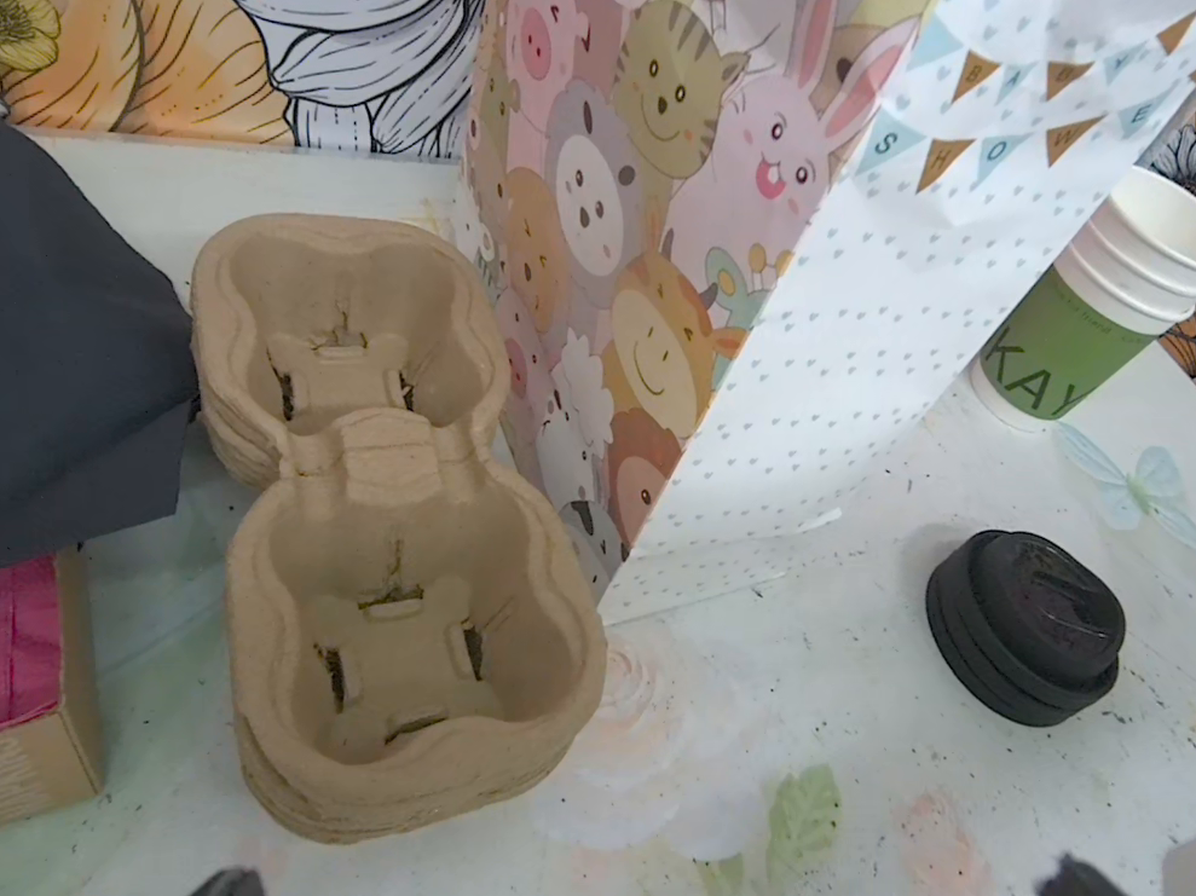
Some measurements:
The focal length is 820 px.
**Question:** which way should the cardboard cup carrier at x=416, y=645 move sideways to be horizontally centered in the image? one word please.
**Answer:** right

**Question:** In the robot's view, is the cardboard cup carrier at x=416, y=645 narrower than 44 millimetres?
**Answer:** no

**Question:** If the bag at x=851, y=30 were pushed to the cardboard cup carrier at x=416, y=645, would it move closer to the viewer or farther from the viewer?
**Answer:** farther

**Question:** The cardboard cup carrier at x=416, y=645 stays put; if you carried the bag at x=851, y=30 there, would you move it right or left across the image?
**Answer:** left

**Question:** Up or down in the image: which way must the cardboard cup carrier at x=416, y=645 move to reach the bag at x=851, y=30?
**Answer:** up

